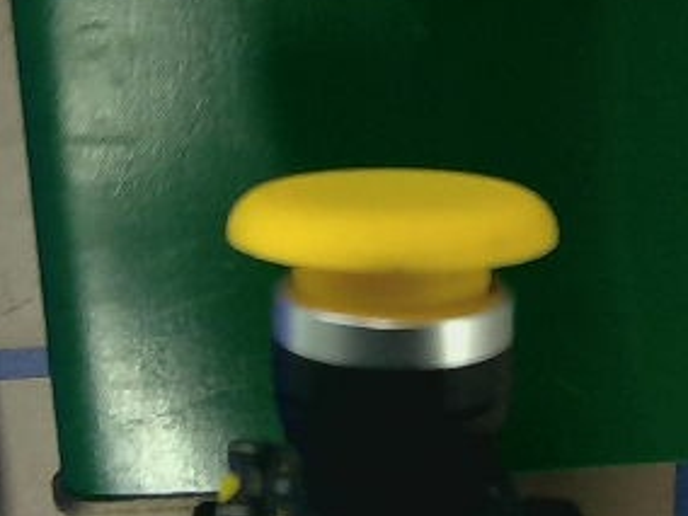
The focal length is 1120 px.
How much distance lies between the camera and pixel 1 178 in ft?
1.098

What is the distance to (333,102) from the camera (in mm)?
264

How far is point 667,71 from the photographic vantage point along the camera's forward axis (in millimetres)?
265

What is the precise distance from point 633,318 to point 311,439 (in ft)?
0.495

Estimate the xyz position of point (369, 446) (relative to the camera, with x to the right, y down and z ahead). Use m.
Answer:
(0.003, 0.024, 0.148)

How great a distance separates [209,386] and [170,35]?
0.088 metres

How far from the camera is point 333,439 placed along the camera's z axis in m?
0.151

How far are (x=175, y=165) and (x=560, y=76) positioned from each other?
0.309 feet

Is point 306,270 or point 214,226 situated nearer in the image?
point 306,270

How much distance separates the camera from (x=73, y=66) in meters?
0.258

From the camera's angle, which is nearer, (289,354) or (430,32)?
(289,354)

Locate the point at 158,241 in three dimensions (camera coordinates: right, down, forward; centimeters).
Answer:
(-4.5, -0.4, 27.2)

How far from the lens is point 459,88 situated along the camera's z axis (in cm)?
26.4

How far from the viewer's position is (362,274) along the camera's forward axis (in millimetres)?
156

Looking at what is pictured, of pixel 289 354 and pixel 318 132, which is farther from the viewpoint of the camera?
pixel 318 132

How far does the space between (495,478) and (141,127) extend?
0.141 meters

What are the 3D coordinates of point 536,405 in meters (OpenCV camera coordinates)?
(0.049, 0.037, 0.289)

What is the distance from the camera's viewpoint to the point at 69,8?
254 mm

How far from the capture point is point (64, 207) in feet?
0.881

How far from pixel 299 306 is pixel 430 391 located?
2.2 centimetres

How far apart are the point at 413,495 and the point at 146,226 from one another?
0.143 m
